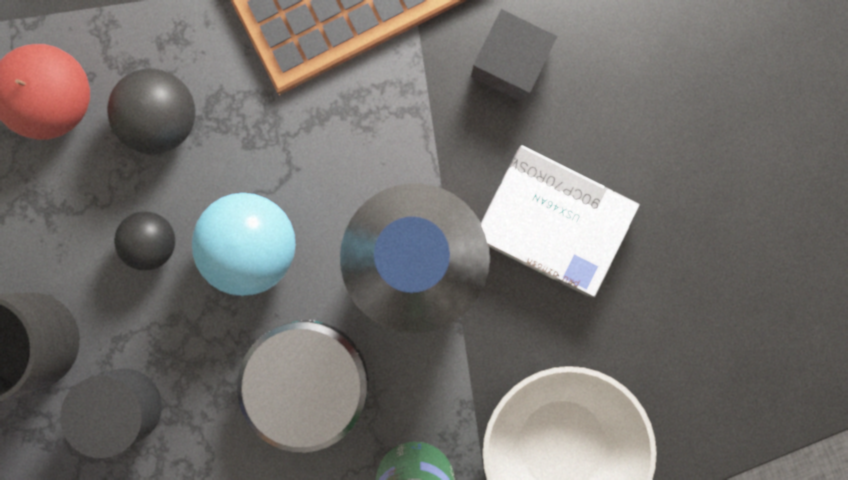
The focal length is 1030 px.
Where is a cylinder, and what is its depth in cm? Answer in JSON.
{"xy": [110, 412], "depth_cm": 65.2}
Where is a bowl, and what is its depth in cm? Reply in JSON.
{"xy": [569, 430], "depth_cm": 70.0}
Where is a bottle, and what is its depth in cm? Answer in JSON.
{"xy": [414, 258], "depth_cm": 40.5}
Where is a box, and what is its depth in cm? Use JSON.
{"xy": [557, 221], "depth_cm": 68.0}
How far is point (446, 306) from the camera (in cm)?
49.7
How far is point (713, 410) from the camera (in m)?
0.705
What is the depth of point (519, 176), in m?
0.680
